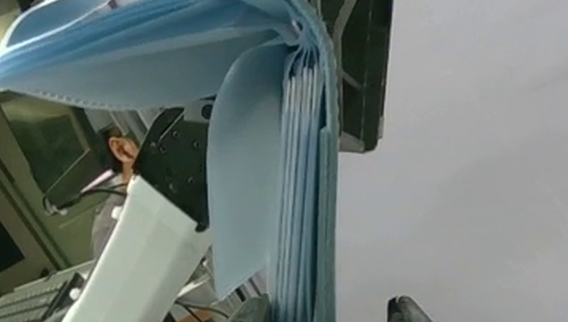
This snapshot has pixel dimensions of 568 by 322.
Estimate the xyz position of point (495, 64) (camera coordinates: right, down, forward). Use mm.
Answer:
(201, -91, 646)

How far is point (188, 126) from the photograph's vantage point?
0.38 m

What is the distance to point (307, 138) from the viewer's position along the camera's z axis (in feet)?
0.50

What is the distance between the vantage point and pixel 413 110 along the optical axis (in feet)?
2.28

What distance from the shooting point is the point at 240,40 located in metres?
0.16

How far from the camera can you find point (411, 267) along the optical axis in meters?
0.75

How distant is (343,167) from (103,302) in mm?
343

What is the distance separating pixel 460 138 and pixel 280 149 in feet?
1.82

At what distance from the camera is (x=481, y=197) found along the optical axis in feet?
2.28

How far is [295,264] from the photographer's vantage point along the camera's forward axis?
0.15 metres

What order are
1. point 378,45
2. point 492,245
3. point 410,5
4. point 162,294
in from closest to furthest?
point 378,45 → point 162,294 → point 410,5 → point 492,245

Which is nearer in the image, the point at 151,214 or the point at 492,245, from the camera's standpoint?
the point at 151,214

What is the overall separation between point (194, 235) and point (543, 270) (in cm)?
42.5

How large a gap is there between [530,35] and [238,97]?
1.745ft

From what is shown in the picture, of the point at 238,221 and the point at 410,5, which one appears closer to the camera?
the point at 238,221

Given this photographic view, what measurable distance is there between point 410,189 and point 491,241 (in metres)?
0.10

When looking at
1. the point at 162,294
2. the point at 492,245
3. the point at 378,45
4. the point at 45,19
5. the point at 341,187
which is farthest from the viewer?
the point at 341,187

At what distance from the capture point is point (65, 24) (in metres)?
0.16

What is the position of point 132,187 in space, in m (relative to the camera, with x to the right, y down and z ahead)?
(-0.091, 0.017, 0.425)

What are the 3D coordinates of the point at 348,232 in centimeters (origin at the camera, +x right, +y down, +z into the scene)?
(7.4, 8.2, 77.2)

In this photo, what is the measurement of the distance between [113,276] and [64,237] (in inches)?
191.22

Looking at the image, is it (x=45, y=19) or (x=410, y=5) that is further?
(x=410, y=5)

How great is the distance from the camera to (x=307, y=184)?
0.494 feet
